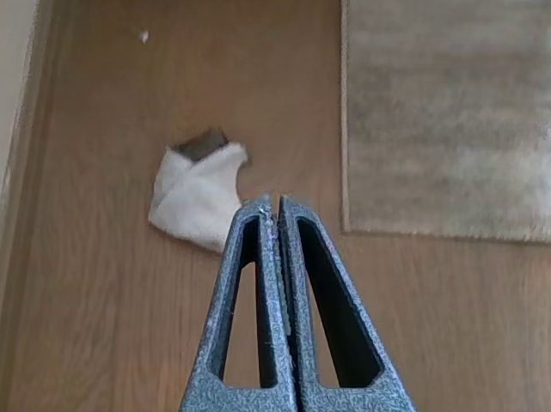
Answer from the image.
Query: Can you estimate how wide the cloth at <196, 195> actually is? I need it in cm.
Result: 10.6 centimetres
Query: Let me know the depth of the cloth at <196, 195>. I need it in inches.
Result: 27.2 inches
